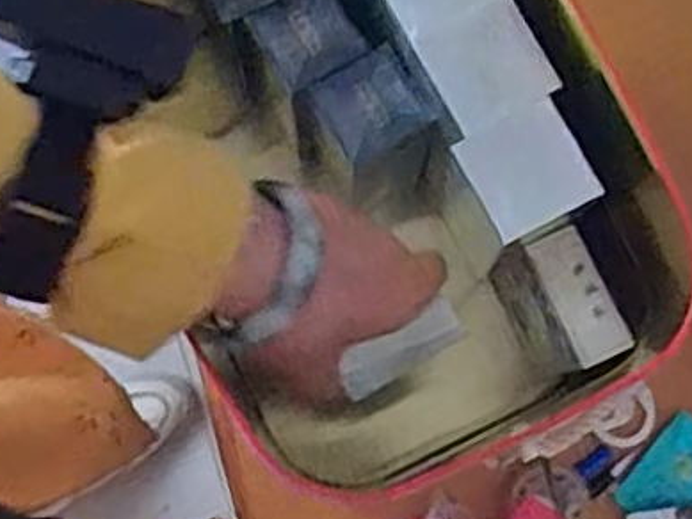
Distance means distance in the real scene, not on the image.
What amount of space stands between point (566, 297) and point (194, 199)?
0.242 metres

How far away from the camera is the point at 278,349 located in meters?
0.406

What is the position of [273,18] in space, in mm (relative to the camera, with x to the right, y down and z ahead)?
(-38, -124, 545)

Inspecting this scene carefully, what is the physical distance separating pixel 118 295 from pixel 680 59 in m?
0.504

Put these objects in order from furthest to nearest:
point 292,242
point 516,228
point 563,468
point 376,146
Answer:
1. point 563,468
2. point 376,146
3. point 516,228
4. point 292,242

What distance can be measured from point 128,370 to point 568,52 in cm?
89.3

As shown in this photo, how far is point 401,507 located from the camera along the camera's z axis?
632 mm

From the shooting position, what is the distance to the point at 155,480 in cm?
119.0

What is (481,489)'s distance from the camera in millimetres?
633

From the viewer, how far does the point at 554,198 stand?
0.477 meters

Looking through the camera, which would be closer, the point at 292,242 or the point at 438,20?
the point at 292,242

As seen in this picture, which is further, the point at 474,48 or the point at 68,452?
the point at 68,452

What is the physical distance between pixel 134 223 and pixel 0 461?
23.7cm

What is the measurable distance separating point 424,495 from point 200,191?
344 millimetres

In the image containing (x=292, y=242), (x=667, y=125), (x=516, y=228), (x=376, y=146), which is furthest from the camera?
(x=667, y=125)

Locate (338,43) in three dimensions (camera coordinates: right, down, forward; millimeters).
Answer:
(-4, -110, 539)

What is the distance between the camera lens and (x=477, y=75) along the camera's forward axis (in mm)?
496

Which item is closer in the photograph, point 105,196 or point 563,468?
point 105,196

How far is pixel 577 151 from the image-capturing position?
0.477m

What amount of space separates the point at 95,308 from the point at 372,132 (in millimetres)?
217

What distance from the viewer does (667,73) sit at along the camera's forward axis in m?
0.727

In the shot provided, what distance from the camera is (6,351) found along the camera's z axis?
2.006ft

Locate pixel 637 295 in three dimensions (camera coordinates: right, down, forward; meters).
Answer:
(0.144, 0.018, 0.521)
